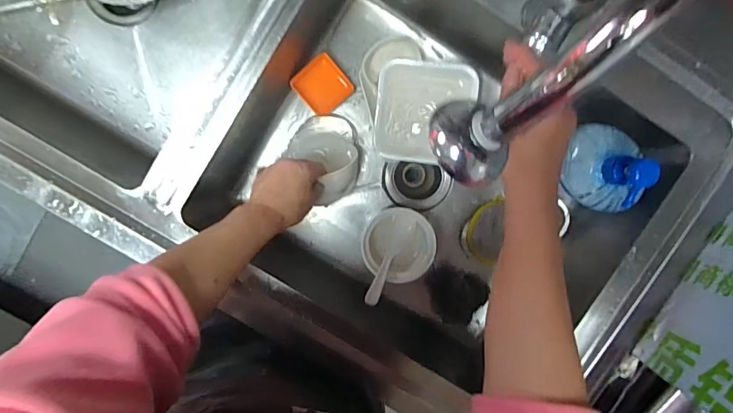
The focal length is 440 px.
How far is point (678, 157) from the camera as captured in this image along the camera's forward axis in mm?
550

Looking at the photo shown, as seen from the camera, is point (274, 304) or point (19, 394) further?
point (274, 304)

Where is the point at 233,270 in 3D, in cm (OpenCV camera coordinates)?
(-12.4, 6.0, 41.4)

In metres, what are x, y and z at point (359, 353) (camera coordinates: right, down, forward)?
(-0.009, 0.187, 0.561)

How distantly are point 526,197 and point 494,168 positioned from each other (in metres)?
0.115

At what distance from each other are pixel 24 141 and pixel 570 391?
0.630 metres

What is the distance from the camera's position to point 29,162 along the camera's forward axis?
0.519 meters

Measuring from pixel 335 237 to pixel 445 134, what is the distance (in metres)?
0.497

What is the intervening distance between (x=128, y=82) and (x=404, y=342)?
62.4 cm

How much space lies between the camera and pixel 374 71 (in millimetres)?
684

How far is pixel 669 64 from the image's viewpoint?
51.1 cm

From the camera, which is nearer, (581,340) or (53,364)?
(53,364)

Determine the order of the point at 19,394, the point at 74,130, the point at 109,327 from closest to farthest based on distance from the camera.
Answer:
the point at 19,394 → the point at 109,327 → the point at 74,130

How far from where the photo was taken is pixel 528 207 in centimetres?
38.3

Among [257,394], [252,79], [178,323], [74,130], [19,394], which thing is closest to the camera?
[19,394]

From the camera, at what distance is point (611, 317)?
0.564 metres

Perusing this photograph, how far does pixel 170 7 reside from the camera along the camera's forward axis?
2.281 feet

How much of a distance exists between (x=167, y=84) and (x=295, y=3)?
0.321m

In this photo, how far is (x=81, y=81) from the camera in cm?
71.0

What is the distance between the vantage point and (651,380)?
1.725 feet

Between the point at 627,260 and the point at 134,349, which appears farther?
the point at 627,260

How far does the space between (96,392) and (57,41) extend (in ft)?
2.126

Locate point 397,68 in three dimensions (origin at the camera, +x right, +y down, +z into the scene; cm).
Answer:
(4.9, -21.6, 68.6)
